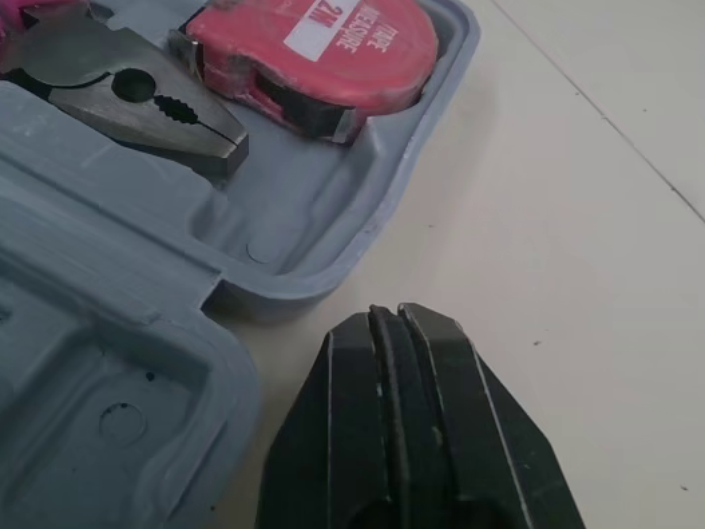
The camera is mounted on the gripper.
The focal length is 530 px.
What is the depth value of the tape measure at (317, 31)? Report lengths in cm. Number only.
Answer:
13.3
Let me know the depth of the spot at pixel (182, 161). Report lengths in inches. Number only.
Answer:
4.5
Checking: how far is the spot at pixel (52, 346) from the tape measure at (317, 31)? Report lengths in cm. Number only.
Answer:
9.4
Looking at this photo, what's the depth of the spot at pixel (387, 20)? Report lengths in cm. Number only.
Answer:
14.1
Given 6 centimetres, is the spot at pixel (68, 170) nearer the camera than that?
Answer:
no
